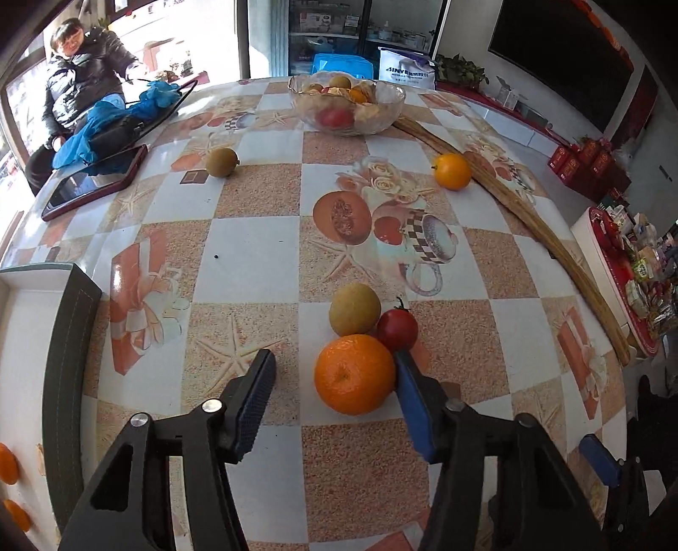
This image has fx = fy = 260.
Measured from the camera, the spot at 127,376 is 10.9 centimetres away.
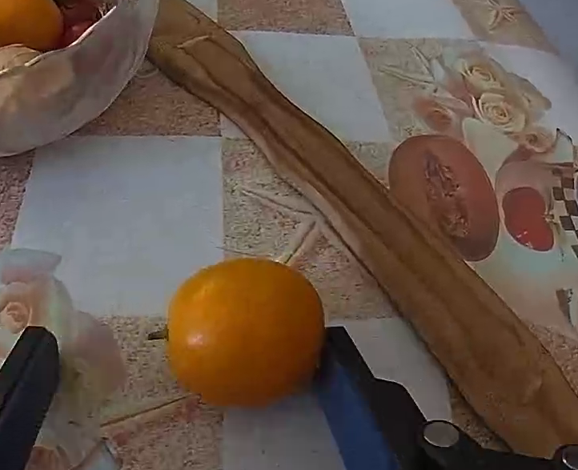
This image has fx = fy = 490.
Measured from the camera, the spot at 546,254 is 15.6 centimetres away.
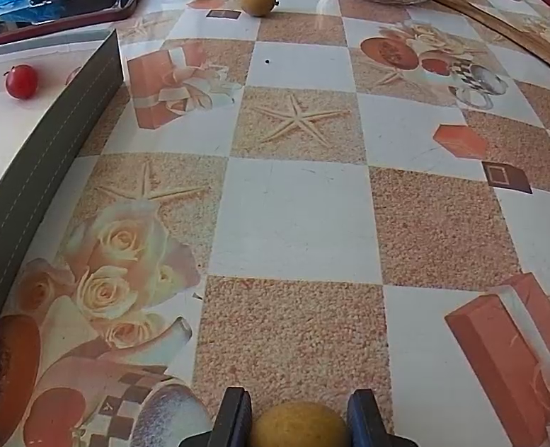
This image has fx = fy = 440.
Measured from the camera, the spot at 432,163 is 20.3 centimetres away.
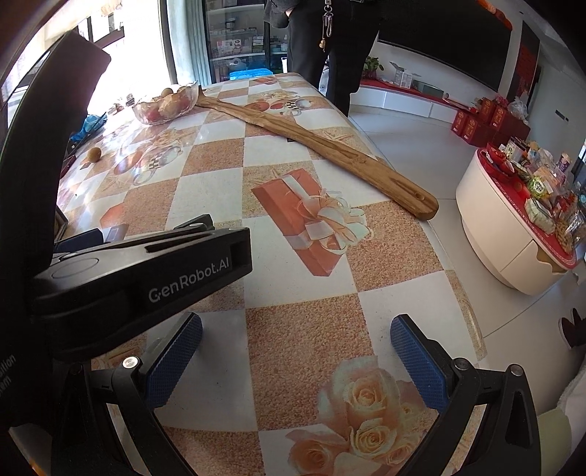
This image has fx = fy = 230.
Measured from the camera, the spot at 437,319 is 10.8 centimetres away.
